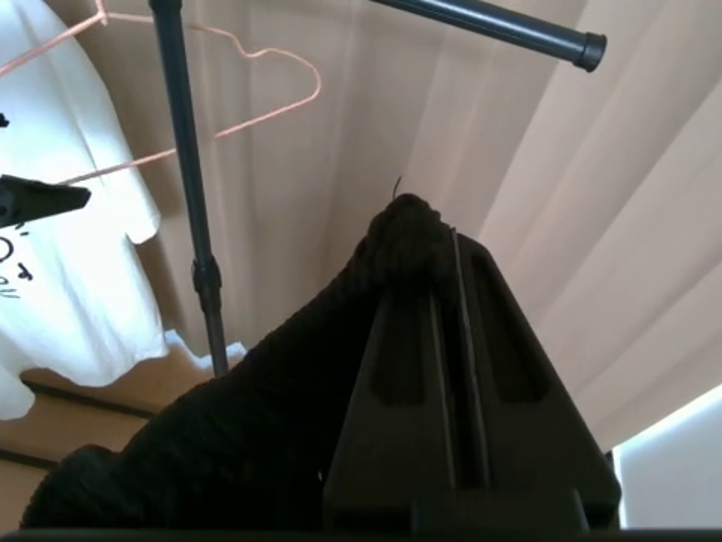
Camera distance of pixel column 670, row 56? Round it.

54 centimeters.

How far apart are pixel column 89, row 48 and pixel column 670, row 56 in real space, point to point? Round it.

72 centimeters.

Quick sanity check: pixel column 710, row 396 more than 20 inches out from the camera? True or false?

True.

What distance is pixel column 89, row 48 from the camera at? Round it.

67 centimeters.

